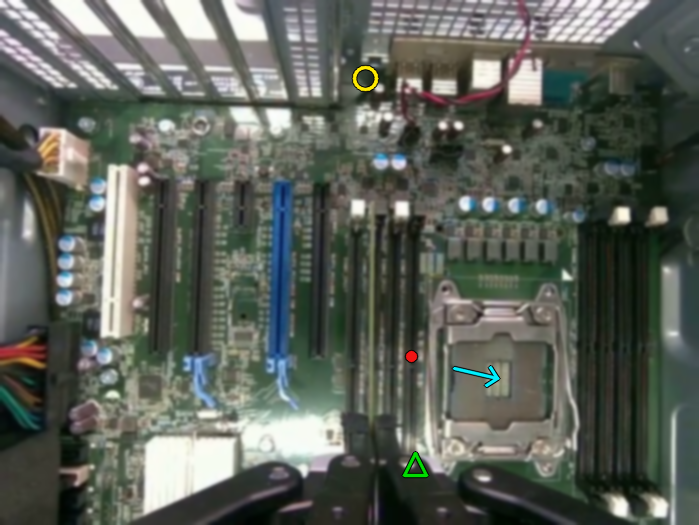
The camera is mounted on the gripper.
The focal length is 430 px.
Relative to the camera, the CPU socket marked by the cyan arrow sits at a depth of 22.6 cm.
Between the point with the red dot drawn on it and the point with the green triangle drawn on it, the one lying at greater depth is the point with the red dot drawn on it.
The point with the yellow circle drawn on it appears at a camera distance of 22.4 cm.
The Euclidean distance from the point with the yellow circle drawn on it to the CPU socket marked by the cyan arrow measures 17.3 cm.
